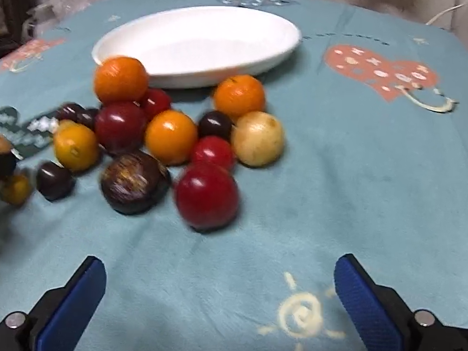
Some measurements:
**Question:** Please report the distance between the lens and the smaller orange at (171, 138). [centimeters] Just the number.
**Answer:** 19.8

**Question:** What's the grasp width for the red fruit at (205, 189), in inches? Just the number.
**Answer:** 1.4

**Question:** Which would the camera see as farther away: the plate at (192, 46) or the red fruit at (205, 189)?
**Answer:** plate

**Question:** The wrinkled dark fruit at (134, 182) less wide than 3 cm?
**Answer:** No.

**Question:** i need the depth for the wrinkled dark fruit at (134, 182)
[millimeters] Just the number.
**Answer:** 179

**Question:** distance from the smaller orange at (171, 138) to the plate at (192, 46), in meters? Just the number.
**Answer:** 0.222

